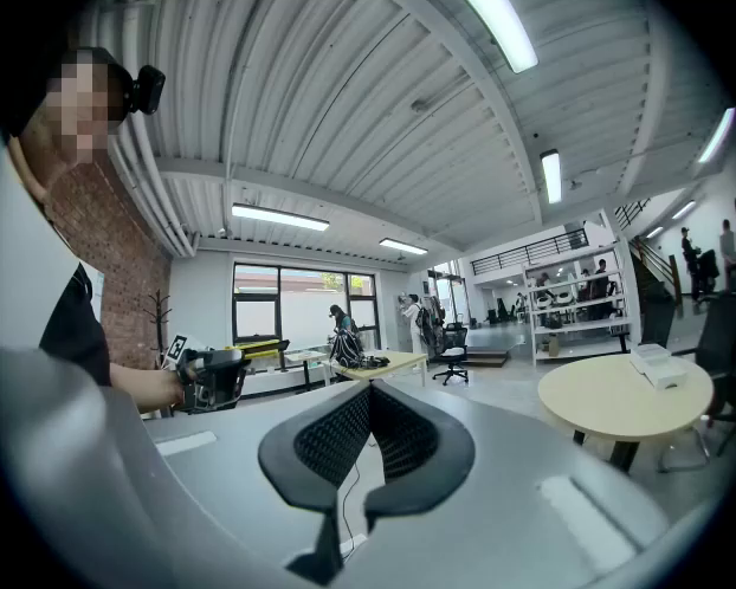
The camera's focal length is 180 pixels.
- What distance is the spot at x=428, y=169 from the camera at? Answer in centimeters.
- The depth is 177.1 centimeters.
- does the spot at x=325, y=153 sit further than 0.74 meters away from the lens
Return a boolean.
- true
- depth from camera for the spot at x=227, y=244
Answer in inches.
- Maybe 108.3 inches.
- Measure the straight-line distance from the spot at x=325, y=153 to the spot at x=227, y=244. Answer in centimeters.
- Roughly 256.6 centimeters.
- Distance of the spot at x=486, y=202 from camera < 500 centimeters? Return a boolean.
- true
